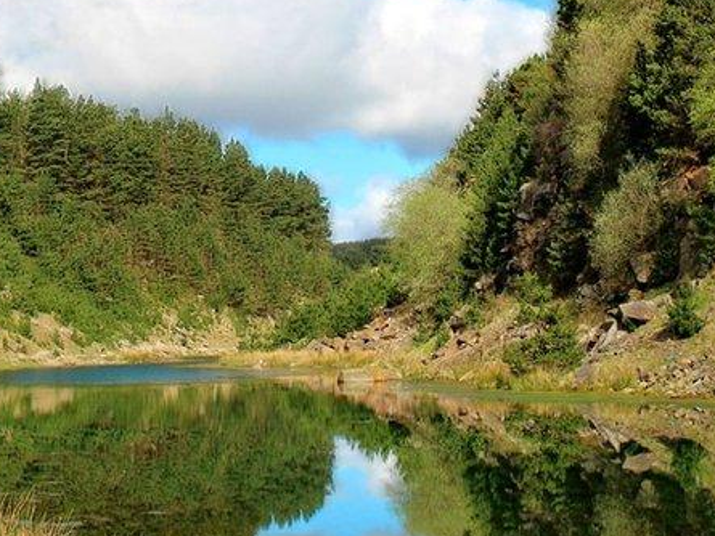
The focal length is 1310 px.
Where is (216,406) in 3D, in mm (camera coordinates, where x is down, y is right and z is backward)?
(6246, -6357, -58689)

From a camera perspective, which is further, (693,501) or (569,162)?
(569,162)

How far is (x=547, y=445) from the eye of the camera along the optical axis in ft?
126

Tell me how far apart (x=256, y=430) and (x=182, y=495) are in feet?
55.6

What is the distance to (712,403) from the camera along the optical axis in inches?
1862

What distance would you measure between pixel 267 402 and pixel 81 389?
1680cm

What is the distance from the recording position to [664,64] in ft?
217

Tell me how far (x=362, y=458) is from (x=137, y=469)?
7206mm

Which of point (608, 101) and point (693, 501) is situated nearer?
point (693, 501)

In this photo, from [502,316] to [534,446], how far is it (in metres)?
43.4

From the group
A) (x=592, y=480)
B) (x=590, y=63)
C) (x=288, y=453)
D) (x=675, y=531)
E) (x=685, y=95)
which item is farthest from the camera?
(x=590, y=63)

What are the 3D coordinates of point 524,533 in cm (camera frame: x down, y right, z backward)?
(468, 290, -2382)

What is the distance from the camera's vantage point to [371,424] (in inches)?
1932

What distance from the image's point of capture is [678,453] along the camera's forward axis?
113ft

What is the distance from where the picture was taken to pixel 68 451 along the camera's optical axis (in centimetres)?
3796

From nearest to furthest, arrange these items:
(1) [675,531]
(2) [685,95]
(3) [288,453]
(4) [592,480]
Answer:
(1) [675,531], (4) [592,480], (3) [288,453], (2) [685,95]

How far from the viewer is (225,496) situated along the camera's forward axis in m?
29.4

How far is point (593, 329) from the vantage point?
66.8 meters

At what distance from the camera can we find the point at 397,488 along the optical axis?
102ft

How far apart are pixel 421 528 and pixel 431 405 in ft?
107

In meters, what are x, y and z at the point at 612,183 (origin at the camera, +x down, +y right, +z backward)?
(-4.70, 13.96, -74.37)

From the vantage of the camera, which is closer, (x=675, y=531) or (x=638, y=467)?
(x=675, y=531)

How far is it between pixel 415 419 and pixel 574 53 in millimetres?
33724
